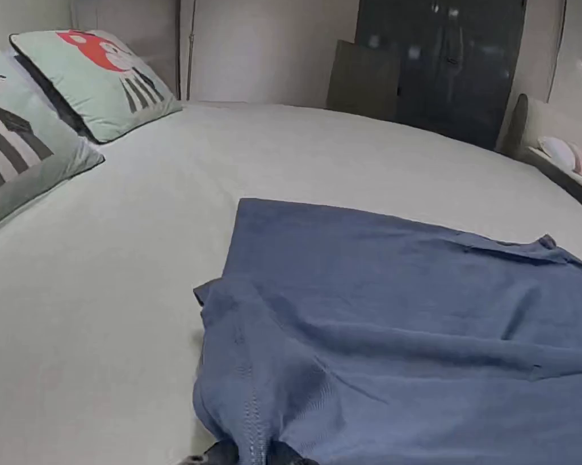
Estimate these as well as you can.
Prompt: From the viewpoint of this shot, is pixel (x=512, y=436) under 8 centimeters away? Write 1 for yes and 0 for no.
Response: 0

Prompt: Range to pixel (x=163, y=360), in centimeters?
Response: In this image, the depth of pixel (x=163, y=360) is roughly 18.5 centimeters.

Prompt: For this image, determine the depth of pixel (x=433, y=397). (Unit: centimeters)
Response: From the lens, pixel (x=433, y=397) is about 17.3 centimeters away.

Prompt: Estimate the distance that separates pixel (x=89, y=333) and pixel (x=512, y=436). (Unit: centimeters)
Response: Taking depth into account, pixel (x=89, y=333) and pixel (x=512, y=436) are 30.4 centimeters apart.

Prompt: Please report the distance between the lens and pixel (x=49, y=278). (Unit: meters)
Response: The distance from the camera to pixel (x=49, y=278) is 0.239 meters.

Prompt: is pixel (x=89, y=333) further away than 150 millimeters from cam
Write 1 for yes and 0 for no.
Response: 1

